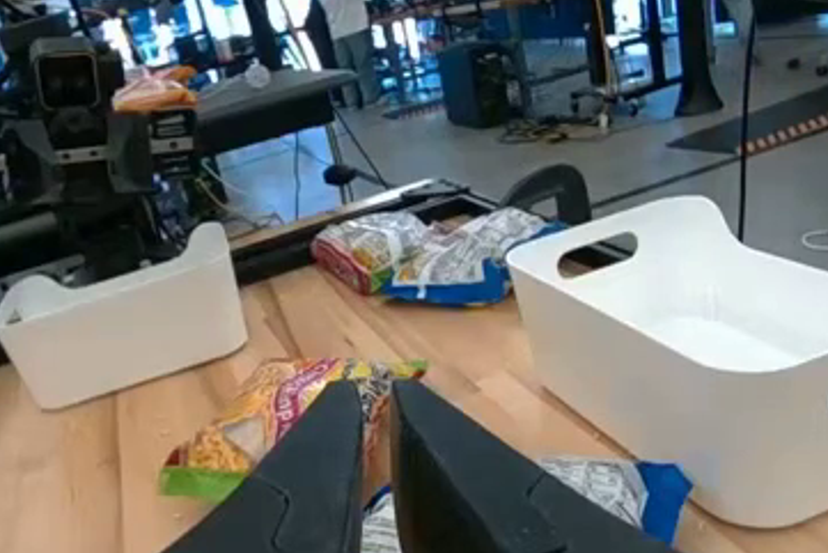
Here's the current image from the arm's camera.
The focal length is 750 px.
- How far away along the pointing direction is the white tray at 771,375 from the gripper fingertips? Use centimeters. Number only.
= 15.6
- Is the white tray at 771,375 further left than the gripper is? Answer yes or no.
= No.
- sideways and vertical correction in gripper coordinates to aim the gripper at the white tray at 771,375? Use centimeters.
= right: 16.6, down: 7.8
